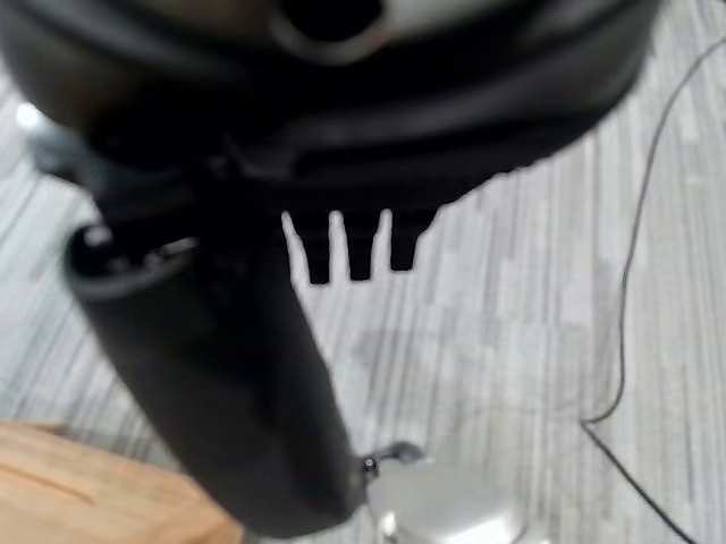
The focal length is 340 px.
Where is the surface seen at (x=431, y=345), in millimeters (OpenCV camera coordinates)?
(133, 118, 654)

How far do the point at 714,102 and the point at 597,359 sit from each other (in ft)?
3.062

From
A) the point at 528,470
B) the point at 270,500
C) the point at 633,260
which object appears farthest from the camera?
the point at 633,260

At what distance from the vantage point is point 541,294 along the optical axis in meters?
0.708

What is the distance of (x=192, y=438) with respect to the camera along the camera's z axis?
0.066m

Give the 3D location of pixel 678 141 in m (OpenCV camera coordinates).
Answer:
(0.836, -0.377, 0.897)

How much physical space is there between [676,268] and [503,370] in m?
0.476

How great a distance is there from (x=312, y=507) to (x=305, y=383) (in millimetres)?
38

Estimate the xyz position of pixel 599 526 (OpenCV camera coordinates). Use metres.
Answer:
(0.397, 0.407, 0.569)

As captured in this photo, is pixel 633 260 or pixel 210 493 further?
pixel 633 260

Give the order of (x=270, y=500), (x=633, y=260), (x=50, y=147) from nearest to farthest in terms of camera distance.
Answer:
(x=50, y=147) < (x=270, y=500) < (x=633, y=260)

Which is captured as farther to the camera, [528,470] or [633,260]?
[633,260]

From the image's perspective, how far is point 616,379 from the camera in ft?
2.154

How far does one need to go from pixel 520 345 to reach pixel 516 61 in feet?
2.315

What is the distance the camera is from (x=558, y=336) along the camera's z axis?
67.9 centimetres

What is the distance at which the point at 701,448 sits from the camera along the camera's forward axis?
609 mm

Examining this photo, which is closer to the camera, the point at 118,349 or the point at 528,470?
the point at 118,349

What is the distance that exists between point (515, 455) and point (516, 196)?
1.798ft

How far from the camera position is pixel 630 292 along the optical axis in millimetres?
724

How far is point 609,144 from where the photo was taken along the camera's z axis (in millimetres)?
880

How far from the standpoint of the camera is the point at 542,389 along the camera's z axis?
64.1 centimetres

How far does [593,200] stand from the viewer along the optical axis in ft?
2.648

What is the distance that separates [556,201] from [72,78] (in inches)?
36.03
